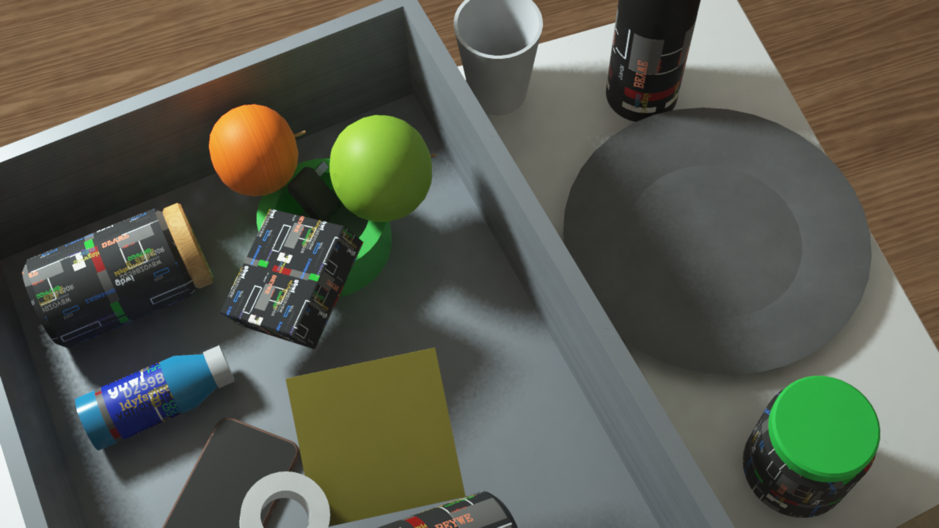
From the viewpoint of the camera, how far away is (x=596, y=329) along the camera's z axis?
0.786 m

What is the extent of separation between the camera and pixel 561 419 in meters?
0.880

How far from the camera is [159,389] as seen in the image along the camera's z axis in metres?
0.853

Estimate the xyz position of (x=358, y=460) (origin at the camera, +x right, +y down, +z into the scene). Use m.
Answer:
(-0.075, 0.132, 0.775)

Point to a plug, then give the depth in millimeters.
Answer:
(315, 193), 908 millimeters

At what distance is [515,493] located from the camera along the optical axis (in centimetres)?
85.3

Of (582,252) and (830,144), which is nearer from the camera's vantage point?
(582,252)

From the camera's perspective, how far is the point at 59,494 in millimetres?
798

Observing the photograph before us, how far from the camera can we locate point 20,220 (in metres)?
0.924

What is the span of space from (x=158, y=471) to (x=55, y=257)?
0.586 feet

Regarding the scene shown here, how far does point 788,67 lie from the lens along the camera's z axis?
1.871 m

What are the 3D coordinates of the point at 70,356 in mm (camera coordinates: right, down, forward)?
(-315, 73, 912)

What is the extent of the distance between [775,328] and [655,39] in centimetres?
24.5

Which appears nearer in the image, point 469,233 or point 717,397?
point 717,397

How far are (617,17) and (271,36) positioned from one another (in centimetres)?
110.5

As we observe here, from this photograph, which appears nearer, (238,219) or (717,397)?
(717,397)

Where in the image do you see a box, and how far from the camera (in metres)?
[292, 277], 0.840 metres

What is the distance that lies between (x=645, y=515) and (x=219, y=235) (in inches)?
16.22

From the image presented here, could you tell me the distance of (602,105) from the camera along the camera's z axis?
101.8 cm
